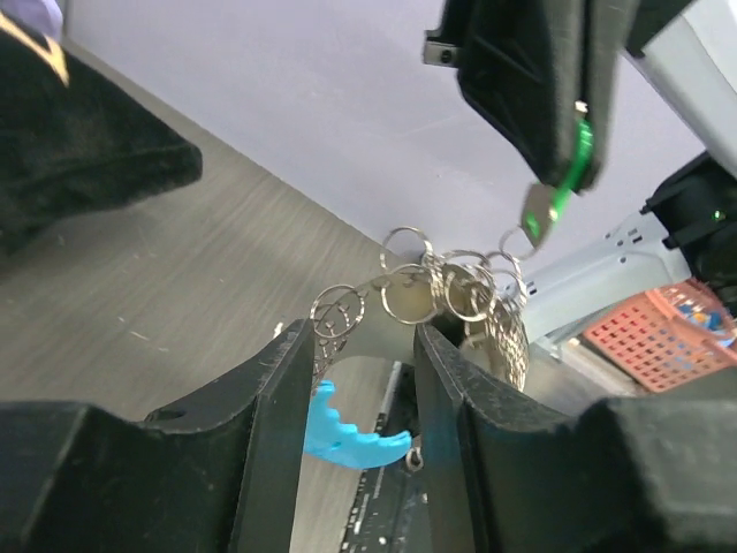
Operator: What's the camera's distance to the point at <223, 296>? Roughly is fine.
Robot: 532 mm
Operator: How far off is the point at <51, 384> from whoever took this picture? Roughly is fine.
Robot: 378 mm
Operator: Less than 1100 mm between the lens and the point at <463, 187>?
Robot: yes
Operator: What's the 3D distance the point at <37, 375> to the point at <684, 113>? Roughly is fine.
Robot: 541 mm
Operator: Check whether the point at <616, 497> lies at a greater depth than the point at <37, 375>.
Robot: no
